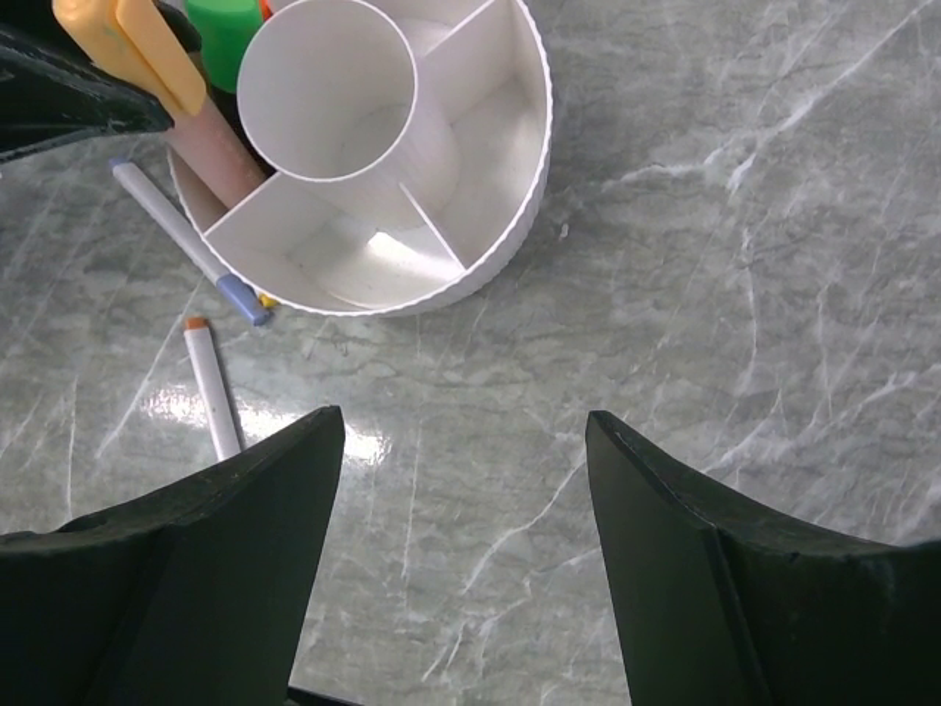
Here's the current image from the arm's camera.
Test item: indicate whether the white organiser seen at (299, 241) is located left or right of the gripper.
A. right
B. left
B
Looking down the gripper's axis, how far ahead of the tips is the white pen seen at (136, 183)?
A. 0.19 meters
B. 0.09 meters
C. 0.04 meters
A
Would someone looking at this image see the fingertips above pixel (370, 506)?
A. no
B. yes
B
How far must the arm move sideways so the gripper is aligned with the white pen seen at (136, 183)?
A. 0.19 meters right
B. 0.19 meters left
B
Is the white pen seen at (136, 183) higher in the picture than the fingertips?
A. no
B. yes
B
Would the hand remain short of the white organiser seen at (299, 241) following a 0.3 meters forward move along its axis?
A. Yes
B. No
B
